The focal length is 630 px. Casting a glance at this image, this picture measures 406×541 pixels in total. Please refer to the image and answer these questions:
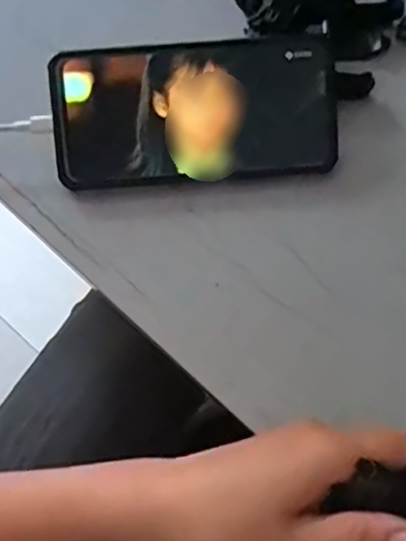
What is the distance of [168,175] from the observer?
15.41 inches

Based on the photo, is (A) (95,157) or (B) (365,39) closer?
(A) (95,157)

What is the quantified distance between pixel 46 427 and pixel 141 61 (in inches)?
10.20

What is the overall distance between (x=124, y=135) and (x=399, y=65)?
187 mm

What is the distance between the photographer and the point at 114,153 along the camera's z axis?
1.269 feet

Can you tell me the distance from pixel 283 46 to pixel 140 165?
0.112 m

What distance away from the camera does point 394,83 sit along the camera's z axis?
0.417 meters

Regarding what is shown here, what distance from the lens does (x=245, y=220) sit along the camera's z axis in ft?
1.268

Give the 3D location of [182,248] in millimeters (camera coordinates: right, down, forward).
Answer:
(-12, -13, 384)

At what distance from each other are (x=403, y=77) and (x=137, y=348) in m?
0.256

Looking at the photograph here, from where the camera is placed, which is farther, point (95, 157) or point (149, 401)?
point (149, 401)

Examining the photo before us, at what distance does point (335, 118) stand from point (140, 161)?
0.398 ft

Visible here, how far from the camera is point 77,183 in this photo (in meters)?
0.387

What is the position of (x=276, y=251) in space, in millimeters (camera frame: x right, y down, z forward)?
(45, -11, 384)

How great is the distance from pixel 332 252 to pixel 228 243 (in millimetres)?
64

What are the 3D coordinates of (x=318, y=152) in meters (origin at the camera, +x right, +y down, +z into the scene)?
(0.070, -0.071, 0.389)

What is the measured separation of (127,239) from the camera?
0.386 meters

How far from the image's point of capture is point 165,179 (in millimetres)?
392

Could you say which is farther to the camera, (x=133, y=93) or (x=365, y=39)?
(x=365, y=39)

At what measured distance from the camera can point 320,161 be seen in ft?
1.276

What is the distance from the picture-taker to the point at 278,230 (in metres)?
0.386
